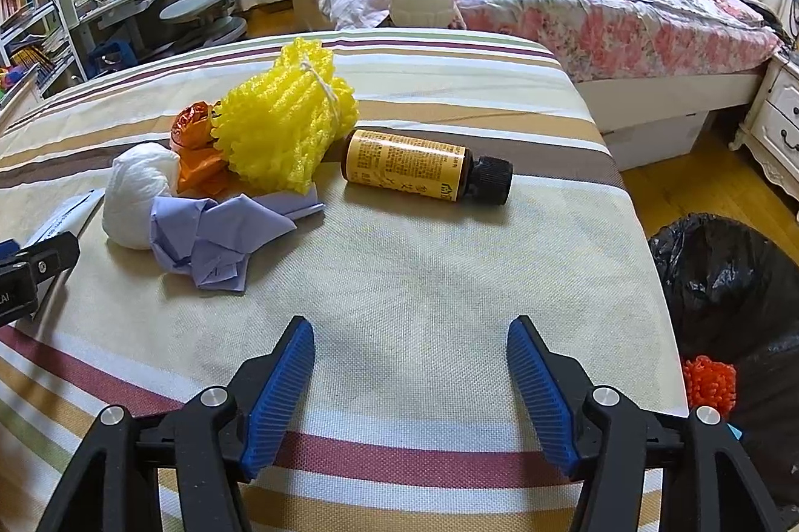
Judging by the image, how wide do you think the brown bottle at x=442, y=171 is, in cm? 2.3 cm
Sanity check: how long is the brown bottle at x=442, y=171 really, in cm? 7.1 cm
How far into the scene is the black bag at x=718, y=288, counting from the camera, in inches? 9.9 in
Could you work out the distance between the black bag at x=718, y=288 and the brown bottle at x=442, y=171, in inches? 11.7 in
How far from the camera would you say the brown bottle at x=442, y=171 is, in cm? 15.0 cm
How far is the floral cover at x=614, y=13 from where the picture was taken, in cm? 58.9 cm
